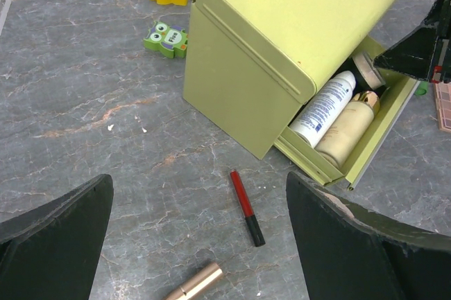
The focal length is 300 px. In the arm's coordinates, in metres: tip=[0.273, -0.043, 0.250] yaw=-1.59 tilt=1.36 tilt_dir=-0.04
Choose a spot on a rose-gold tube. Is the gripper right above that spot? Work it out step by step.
Rose-gold tube: pixel (189, 288)
Going straight down, the gripper lands at: (181, 250)
Error right in the picture ~ 0.009 m
Error up in the picture ~ -0.042 m
Picture right, in the arm's axes = (cos(yaw), sin(yaw)) = (cos(-1.59), sin(-1.59)) = (-0.019, -1.000)
Picture up, in the arm's axes = (-sin(yaw), cos(yaw)) = (1.000, -0.019)
Move = error right * picture right + error up * picture up = 0.009 * (-0.019, -1.000) + (-0.042) * (1.000, -0.019) = (-0.042, -0.008) m
Target = tip + move = (0.273, -0.043) + (-0.042, -0.008) = (0.231, -0.051) m
Distance to move = sqrt((-0.042)**2 + (-0.008)**2) = 0.043 m
Lined up (within 0.02 m)? 0.043 >= 0.02, so no
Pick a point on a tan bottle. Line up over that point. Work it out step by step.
Tan bottle: pixel (347, 127)
Going straight down, the gripper lands at: (181, 250)
Error right in the picture ~ 0.217 m
Error up in the picture ~ 0.150 m
Picture right, in the arm's axes = (cos(yaw), sin(yaw)) = (cos(-1.59), sin(-1.59)) = (-0.019, -1.000)
Picture up, in the arm's axes = (-sin(yaw), cos(yaw)) = (1.000, -0.019)
Move = error right * picture right + error up * picture up = 0.217 * (-0.019, -1.000) + 0.150 * (1.000, -0.019) = (0.146, -0.220) m
Target = tip + move = (0.273, -0.043) + (0.146, -0.220) = (0.419, -0.263) m
Distance to move = sqrt(0.146**2 + (-0.220)**2) = 0.264 m
Lined up to begin with (within 0.02 m)? 0.264 >= 0.02, so no
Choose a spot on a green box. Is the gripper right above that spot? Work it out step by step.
Green box: pixel (264, 38)
Going straight down, the gripper lands at: (181, 250)
Error right in the picture ~ 0.064 m
Error up in the picture ~ 0.155 m
Picture right, in the arm's axes = (cos(yaw), sin(yaw)) = (cos(-1.59), sin(-1.59)) = (-0.019, -1.000)
Picture up, in the arm's axes = (-sin(yaw), cos(yaw)) = (1.000, -0.019)
Move = error right * picture right + error up * picture up = 0.064 * (-0.019, -1.000) + 0.155 * (1.000, -0.019) = (0.154, -0.067) m
Target = tip + move = (0.273, -0.043) + (0.154, -0.067) = (0.427, -0.110) m
Distance to move = sqrt(0.154**2 + (-0.067)**2) = 0.168 m
Lined up (within 0.02 m)? 0.168 >= 0.02, so no
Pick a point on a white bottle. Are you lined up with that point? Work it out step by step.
White bottle: pixel (324, 108)
Going straight down, the gripper lands at: (181, 250)
Error right in the picture ~ 0.186 m
Error up in the picture ~ 0.174 m
Picture right, in the arm's axes = (cos(yaw), sin(yaw)) = (cos(-1.59), sin(-1.59)) = (-0.019, -1.000)
Picture up, in the arm's axes = (-sin(yaw), cos(yaw)) = (1.000, -0.019)
Move = error right * picture right + error up * picture up = 0.186 * (-0.019, -1.000) + 0.174 * (1.000, -0.019) = (0.170, -0.189) m
Target = tip + move = (0.273, -0.043) + (0.170, -0.189) = (0.443, -0.232) m
Distance to move = sqrt(0.170**2 + (-0.189)**2) = 0.254 m
Lined up (within 0.02 m)? 0.254 >= 0.02, so no
